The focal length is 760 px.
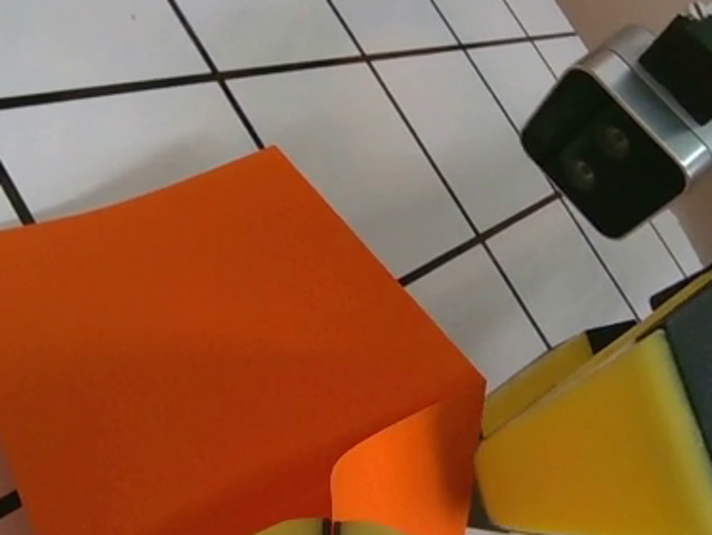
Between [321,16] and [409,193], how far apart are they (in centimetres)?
9.5

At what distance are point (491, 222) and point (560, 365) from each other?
0.17m

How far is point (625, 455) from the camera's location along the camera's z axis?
122 millimetres

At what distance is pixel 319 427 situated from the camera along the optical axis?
6.70 inches

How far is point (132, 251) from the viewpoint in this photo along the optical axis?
19.7 centimetres

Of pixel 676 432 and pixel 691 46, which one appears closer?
pixel 676 432

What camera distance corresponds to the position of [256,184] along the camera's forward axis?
0.732 feet

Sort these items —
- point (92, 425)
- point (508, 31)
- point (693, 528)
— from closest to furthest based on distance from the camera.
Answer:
1. point (693, 528)
2. point (92, 425)
3. point (508, 31)

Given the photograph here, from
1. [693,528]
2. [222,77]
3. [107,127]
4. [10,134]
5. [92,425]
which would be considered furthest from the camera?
[222,77]

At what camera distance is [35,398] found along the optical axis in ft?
0.54

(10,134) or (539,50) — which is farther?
(539,50)

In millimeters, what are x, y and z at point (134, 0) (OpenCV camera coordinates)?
(-79, -95, 268)

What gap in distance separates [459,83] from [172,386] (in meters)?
0.29

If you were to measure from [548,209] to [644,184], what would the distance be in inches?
8.82

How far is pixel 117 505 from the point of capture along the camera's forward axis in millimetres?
150

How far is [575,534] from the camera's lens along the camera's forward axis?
12.5 centimetres

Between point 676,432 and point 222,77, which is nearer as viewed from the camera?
point 676,432

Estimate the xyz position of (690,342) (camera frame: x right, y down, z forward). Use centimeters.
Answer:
(5.3, 1.2, 12.3)

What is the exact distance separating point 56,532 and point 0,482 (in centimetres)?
2.8

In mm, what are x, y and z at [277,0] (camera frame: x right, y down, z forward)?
(-34, -116, 331)

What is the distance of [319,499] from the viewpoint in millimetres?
158

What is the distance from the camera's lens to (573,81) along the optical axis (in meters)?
0.19

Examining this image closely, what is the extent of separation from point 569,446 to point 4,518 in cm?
12.0
